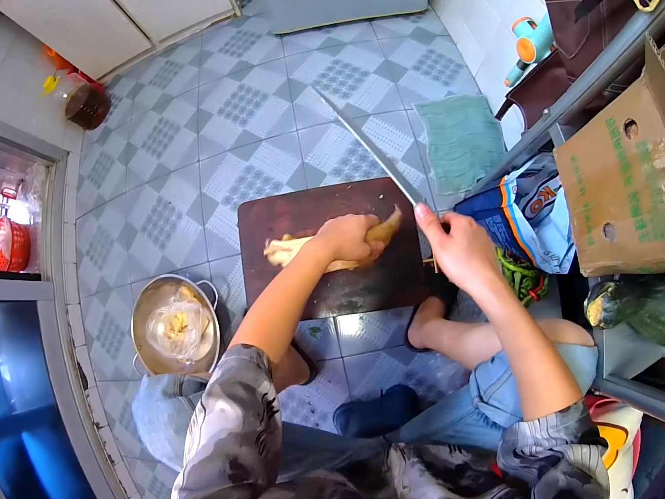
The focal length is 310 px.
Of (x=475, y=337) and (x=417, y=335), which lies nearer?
(x=475, y=337)

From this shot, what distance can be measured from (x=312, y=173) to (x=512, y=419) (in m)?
0.699

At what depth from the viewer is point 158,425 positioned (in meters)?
0.295

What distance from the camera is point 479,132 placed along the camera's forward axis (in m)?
0.745

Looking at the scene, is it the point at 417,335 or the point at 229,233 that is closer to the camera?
the point at 417,335

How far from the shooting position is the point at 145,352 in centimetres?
71.9

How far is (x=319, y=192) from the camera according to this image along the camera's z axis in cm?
60.4

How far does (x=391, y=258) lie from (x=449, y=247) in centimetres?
32.0

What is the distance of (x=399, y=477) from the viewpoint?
0.914ft

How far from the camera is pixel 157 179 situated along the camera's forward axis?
2.759 ft

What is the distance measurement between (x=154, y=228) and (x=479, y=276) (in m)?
0.875

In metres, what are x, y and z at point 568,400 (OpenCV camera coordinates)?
(0.244, 0.150, 0.216)

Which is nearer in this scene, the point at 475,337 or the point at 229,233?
the point at 475,337

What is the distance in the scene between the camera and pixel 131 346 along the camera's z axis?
0.807 metres

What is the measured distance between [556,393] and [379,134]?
0.721 meters

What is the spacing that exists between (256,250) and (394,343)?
1.289ft

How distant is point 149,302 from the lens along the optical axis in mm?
728

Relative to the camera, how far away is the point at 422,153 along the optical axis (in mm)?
756

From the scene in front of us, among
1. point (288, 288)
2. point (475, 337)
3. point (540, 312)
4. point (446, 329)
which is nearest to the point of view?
point (288, 288)

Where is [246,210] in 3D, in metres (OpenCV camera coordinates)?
(-0.178, -0.083, 0.614)

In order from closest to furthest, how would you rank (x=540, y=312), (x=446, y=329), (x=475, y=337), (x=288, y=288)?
(x=288, y=288) → (x=475, y=337) → (x=446, y=329) → (x=540, y=312)

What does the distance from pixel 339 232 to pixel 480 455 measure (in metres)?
0.371

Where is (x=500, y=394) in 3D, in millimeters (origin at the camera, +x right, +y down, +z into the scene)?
(216, 183, 316)
